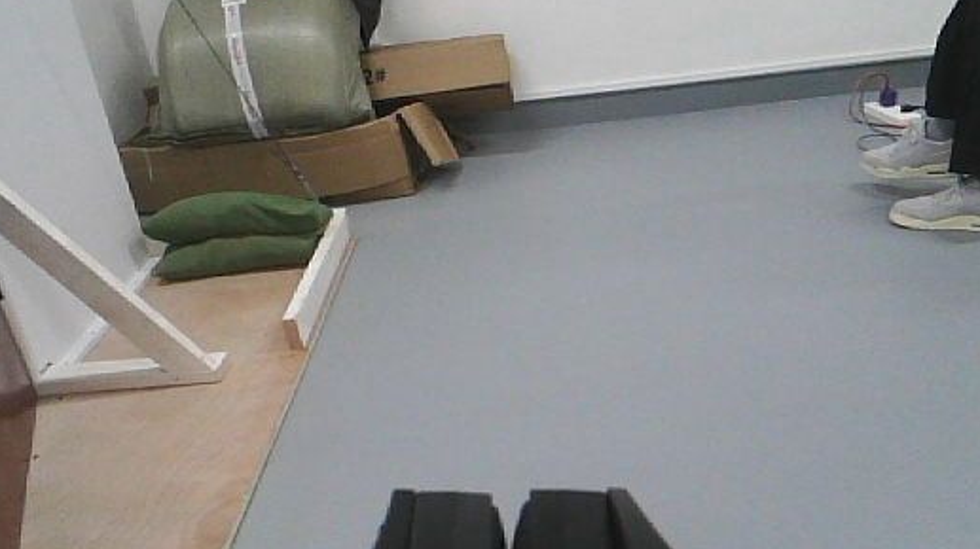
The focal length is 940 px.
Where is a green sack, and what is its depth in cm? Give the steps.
Position in the image: (196, 218)
Endpoints: (144, 222), (328, 209)
Apparent size = sqrt((328 - 144)^2 + (222 - 209)^2) = 184 px
Real size ≈ 47.5 cm
Depth = focal length * real size / apparent size = 940 * 47.5 / 184 = 242.7 cm
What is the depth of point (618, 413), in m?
1.749
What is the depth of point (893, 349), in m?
1.835
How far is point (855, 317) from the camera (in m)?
1.961
